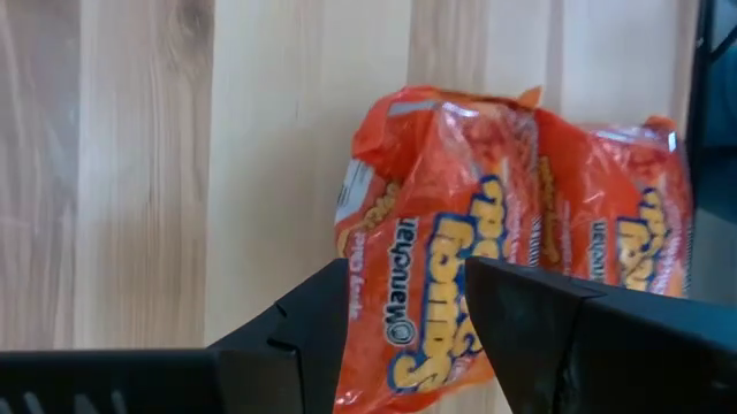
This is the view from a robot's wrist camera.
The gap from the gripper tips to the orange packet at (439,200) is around 3.7 cm.
